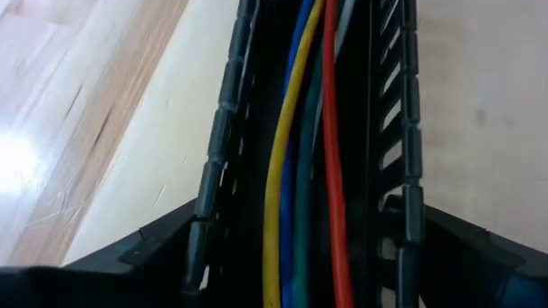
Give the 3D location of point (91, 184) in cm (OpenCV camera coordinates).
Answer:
(-7.1, 1.2, 11.5)

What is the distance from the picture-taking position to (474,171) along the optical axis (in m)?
0.106

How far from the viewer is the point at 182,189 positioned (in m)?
0.112

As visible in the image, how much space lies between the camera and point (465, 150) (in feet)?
0.356

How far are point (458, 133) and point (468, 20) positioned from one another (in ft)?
0.173

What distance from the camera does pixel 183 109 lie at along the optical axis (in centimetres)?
12.1

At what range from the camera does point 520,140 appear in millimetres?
108

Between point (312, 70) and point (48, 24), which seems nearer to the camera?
point (312, 70)

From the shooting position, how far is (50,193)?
115 millimetres

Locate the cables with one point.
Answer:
(301,152)

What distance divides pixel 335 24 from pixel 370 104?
1.26 inches

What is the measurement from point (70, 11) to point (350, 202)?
15.4 centimetres

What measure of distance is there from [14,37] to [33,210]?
0.084 meters

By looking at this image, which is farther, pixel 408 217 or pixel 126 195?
pixel 126 195

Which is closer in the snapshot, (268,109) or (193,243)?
(193,243)

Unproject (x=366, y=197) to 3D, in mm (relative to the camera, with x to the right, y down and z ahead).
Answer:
(33, 15, 103)

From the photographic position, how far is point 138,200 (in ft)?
0.367

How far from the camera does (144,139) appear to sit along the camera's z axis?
0.388 ft
